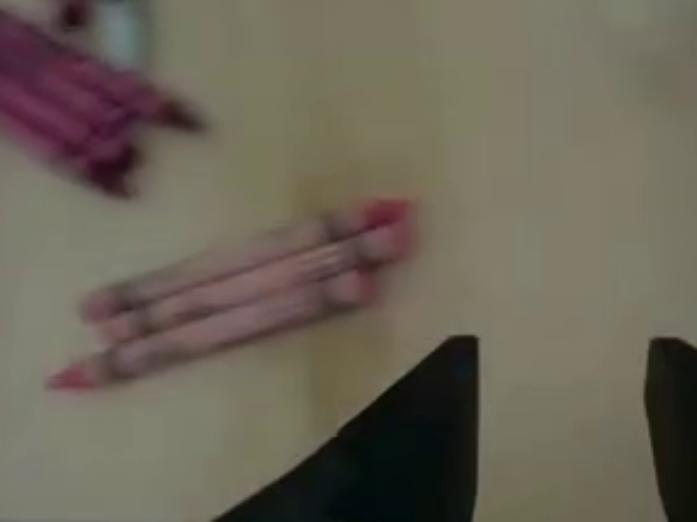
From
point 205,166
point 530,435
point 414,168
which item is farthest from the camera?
point 205,166

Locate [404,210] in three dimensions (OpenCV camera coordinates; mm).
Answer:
(15, -13, 205)

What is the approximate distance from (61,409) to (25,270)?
4.3cm

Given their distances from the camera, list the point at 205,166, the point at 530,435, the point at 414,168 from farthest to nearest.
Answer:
the point at 205,166
the point at 414,168
the point at 530,435

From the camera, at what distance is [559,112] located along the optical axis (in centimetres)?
19.9

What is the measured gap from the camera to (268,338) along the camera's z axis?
0.21 metres

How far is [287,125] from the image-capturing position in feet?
0.74

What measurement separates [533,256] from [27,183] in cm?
15.3

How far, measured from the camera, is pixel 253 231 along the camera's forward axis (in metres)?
0.22

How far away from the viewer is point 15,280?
0.807 ft

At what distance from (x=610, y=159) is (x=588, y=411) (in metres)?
0.06

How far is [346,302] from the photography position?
202 mm

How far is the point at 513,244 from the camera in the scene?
195mm

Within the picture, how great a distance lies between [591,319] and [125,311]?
123 mm

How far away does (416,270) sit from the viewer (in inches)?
8.00

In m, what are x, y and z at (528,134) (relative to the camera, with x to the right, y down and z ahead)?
(0.047, -0.033, 0.200)

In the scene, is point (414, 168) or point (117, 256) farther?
point (117, 256)

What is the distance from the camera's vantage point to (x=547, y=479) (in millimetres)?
180

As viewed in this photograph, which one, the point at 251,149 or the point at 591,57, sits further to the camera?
the point at 251,149

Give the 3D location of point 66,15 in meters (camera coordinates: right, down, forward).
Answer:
(-0.084, -0.075, 0.257)

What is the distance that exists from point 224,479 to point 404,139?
99 millimetres

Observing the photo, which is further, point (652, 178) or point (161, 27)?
point (161, 27)

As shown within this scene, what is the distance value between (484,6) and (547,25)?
0.063ft
